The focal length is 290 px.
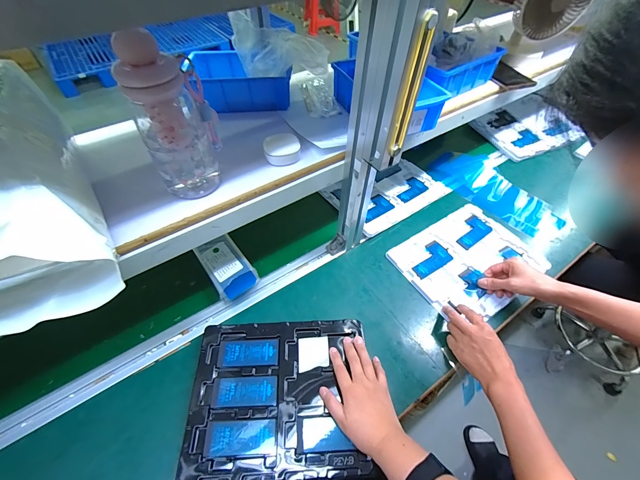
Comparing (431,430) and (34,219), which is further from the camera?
(431,430)

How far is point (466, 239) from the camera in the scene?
66.6 cm

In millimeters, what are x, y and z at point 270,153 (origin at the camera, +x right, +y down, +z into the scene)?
(-76, -133, 444)

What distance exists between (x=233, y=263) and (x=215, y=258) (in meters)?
0.040

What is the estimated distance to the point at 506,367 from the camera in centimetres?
44.8

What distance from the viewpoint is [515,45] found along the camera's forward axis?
0.687 meters

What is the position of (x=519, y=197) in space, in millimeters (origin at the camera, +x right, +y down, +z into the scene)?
(516, -111, 748)

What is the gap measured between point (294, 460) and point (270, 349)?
158 mm

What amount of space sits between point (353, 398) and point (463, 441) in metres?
0.948

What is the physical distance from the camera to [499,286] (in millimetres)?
553

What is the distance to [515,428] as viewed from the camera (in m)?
0.381

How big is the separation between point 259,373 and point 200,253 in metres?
0.259

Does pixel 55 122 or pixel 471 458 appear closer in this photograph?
pixel 55 122

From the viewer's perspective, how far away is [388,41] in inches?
12.41

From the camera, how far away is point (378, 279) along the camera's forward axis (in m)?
0.601

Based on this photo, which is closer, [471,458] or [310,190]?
[310,190]

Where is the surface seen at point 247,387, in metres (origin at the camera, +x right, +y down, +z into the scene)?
(-0.114, 0.232, 0.456)

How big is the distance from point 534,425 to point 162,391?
21.30 inches

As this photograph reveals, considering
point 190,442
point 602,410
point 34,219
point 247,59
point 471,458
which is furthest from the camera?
point 602,410

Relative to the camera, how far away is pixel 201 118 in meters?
0.376

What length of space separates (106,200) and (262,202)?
8.40 inches

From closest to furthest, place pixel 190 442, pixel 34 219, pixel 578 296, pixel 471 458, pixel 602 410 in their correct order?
pixel 34 219 < pixel 190 442 < pixel 578 296 < pixel 471 458 < pixel 602 410

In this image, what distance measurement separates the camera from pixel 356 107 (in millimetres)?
407
